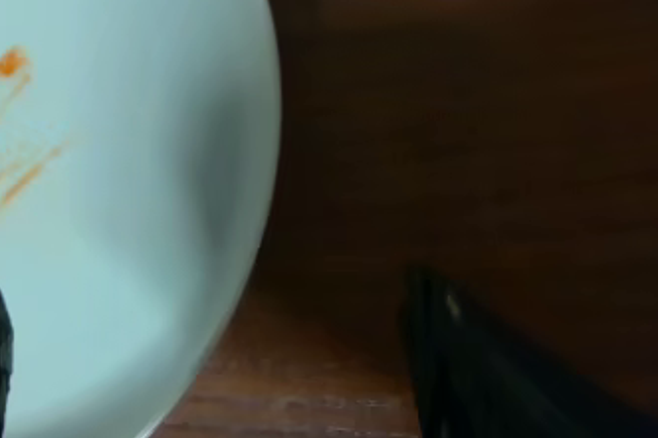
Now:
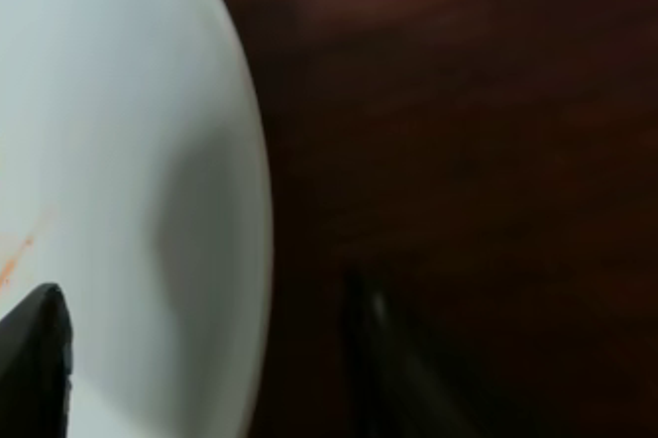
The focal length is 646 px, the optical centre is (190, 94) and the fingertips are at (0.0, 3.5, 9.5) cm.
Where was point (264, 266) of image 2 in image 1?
[264, 200]
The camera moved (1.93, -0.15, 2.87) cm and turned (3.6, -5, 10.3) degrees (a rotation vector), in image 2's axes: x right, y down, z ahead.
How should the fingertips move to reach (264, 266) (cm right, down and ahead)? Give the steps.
Match in image 1: (264, 200)
Lens distortion: small
Without the rotation = (264, 200) rotated by (-3.6, 5, -10.3) degrees = (345, 223)
Parallax in x = 345 - 264 = 81 px
Pixels from centre = 345 - 190 = 155 px
Depth = (focal length * move right - pixels from centre * move ahead) / parallax = (646 * 1.93 - 155 * 2.87) / 81 = (1246.78 - 444.85) / 81 = 801.93 / 81 = 9.9 cm
Right of the camera = (x - centre x) * depth / focal length = (264 - 190) * 9.9 / 646 = 1.1 cm
Down from the camera = (y - centre y) * depth / focal length = (266 - 94) * 9.9 / 646 = 2.6 cm
Offset = (right, down, depth) - fingertips = (1.1, 2.6, 9.9) - (0.0, 3.5, 9.5) = (1.1, -0.9, 0.4) cm
Between the fingers? maybe
